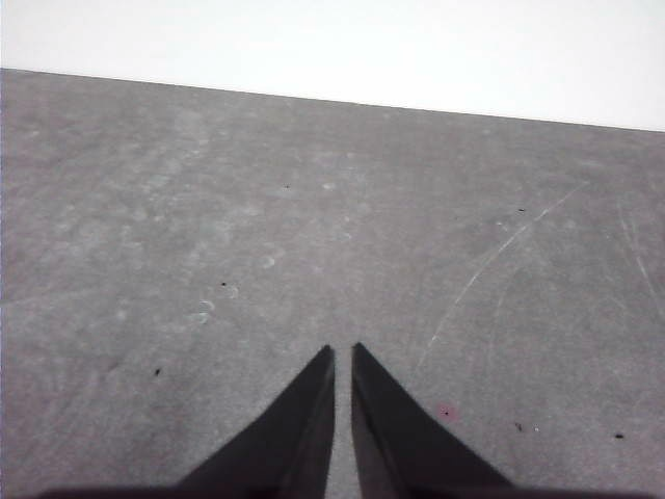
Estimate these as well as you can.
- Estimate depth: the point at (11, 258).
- Around 329 millimetres.
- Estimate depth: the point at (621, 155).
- Around 595 millimetres.
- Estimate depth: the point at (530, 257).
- Around 383 millimetres.
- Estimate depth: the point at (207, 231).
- Around 377 millimetres.
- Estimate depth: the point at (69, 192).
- Around 411 millimetres.
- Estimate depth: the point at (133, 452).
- Around 219 millimetres.
